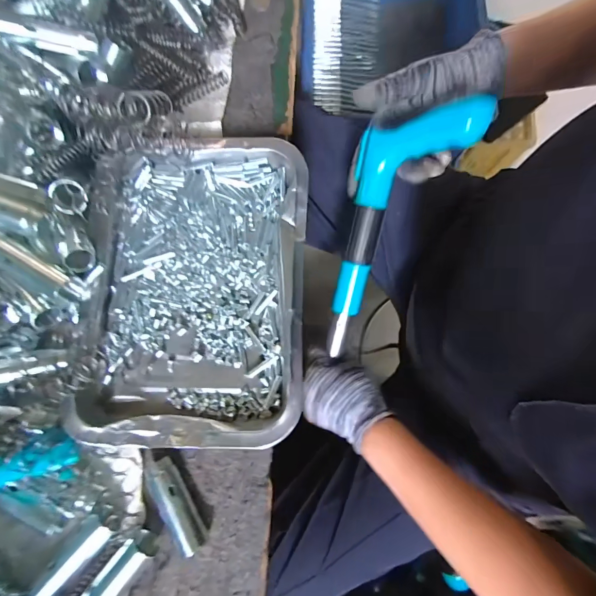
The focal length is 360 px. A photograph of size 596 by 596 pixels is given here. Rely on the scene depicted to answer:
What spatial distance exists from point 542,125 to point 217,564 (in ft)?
2.86

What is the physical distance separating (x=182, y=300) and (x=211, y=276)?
3.3 cm

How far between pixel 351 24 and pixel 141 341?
29.50 inches

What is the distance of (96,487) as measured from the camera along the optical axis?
28.4 cm

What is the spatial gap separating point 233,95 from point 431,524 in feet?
1.44

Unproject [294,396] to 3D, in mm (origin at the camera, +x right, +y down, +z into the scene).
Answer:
(-2, 74, 271)

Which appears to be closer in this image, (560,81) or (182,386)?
(182,386)

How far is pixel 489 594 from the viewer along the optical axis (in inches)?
10.62

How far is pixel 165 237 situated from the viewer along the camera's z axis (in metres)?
0.32

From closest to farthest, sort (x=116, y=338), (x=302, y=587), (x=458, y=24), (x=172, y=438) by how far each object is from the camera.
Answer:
(x=172, y=438) → (x=116, y=338) → (x=302, y=587) → (x=458, y=24)

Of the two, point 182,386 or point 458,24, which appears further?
point 458,24

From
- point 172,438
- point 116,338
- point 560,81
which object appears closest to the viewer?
point 172,438

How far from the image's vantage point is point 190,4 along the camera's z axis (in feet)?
1.12

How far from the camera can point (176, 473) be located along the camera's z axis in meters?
0.28

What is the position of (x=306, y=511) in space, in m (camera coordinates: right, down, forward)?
(0.010, 0.237, 0.402)

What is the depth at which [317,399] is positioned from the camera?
40.6 cm

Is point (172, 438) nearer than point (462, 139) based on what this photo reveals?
Yes

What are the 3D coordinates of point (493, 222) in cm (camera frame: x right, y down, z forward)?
(15.3, -5.9, 28.3)

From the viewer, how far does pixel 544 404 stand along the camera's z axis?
20.5cm

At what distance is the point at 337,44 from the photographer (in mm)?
717

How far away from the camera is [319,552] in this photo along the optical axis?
0.38m

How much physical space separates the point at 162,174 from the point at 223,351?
173 millimetres

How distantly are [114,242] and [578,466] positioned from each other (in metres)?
0.37
